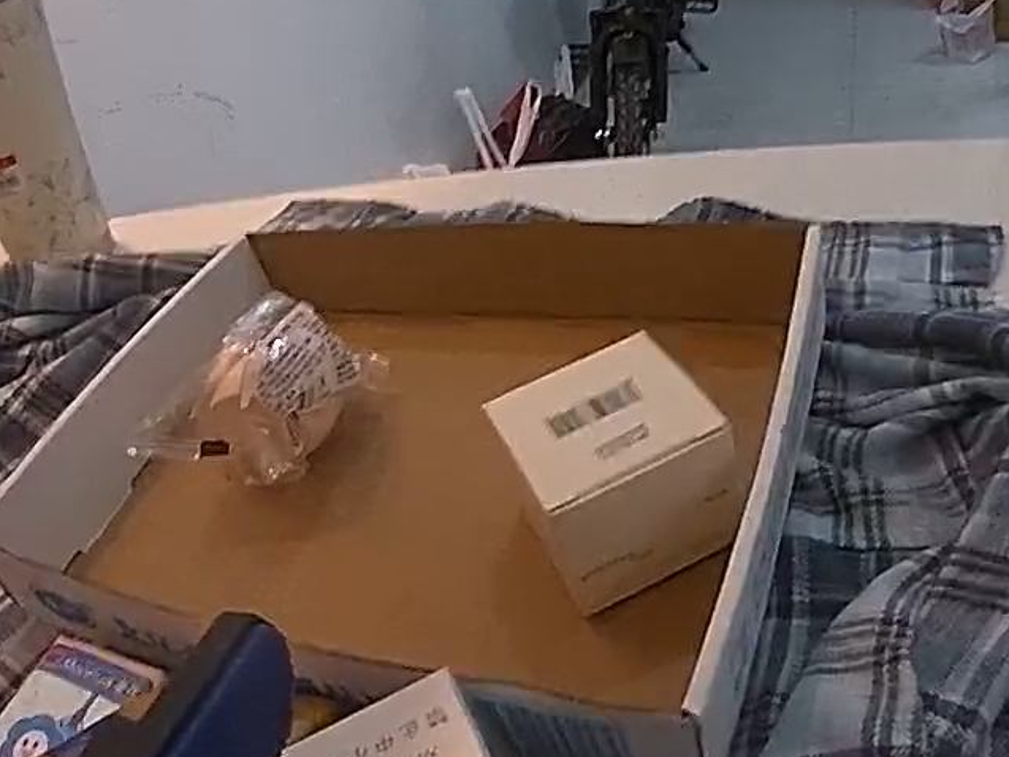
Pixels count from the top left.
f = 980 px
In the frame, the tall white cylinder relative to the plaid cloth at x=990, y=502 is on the left.
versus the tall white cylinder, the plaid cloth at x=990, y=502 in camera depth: closer
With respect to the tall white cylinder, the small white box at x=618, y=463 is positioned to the right in the frame.
